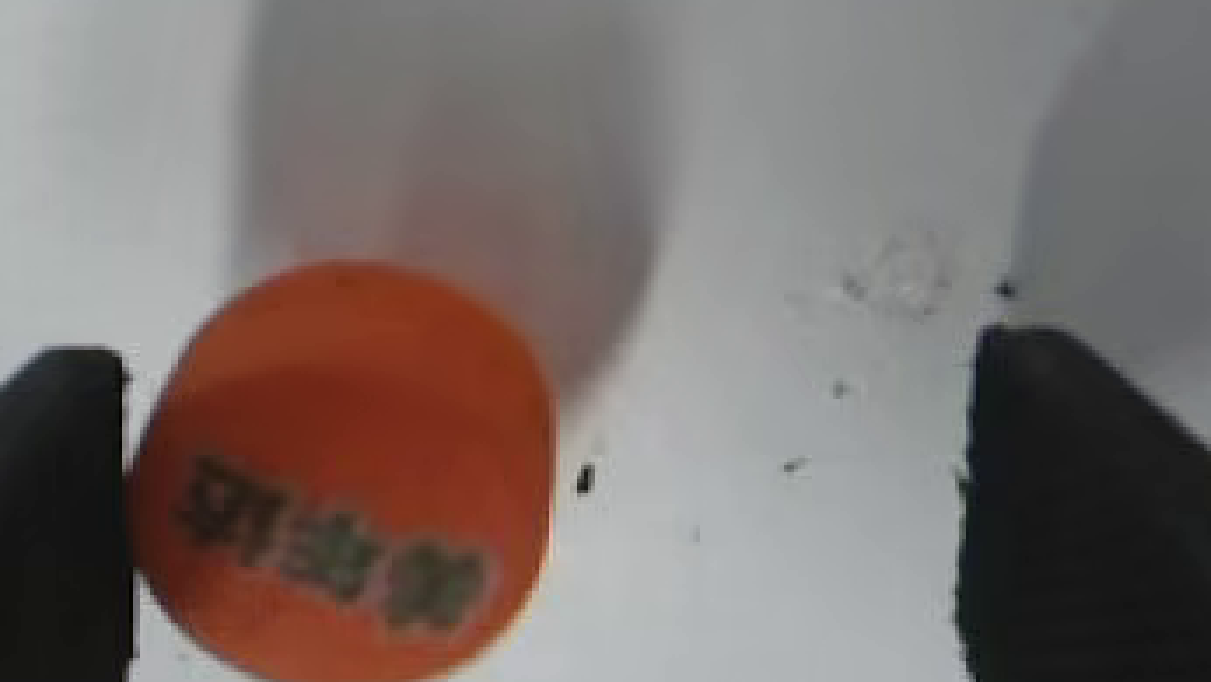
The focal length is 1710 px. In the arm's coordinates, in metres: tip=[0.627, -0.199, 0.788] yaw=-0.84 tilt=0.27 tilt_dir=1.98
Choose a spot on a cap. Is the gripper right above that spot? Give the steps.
Cap: at (344, 466)
Going straight down, the gripper lands at: (550, 475)
Error right in the picture: about -0.008 m
Error up in the picture: about 0.012 m
Picture right, in the arm's axes = (cos(yaw), sin(yaw)) = (cos(-0.84), sin(-0.84)) = (0.667, -0.745)
Picture up, in the arm's axes = (-sin(yaw), cos(yaw)) = (0.745, 0.667)
Move = error right * picture right + error up * picture up = -0.008 * (0.667, -0.745) + 0.012 * (0.745, 0.667) = (0.004, 0.014) m
Target = tip + move = (0.627, -0.199) + (0.004, 0.014) = (0.631, -0.185) m
Length of the move = sqrt(0.004^2 + 0.014^2) = 0.015 m
Lined up (within 0.02 m)? 0.015 < 0.02, so yes
